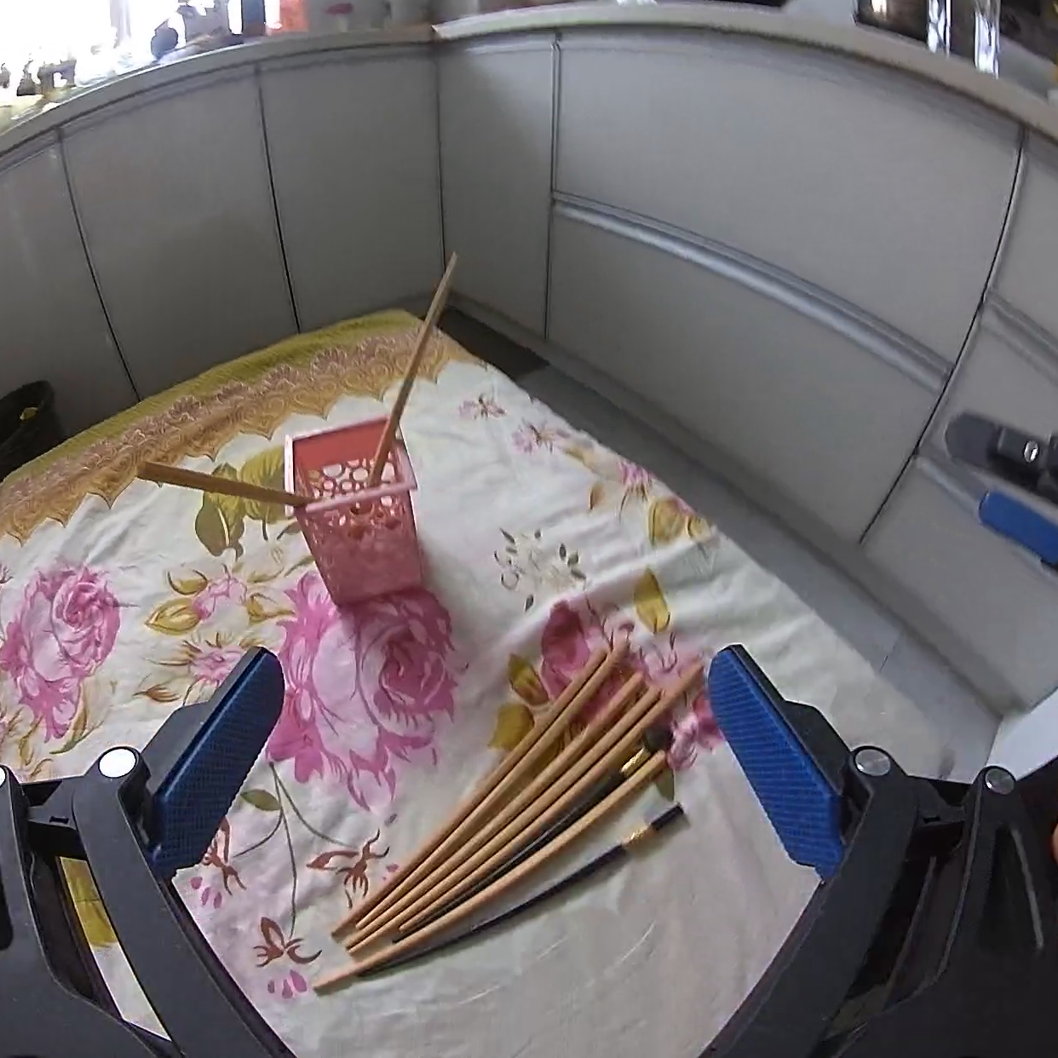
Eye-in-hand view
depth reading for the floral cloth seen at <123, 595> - 34.5 centimetres
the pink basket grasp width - 6.7 centimetres
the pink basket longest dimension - 11.7 centimetres
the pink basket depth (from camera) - 31.2 centimetres
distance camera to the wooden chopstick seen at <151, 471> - 18.6 centimetres
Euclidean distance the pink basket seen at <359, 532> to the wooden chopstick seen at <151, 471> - 14.4 centimetres
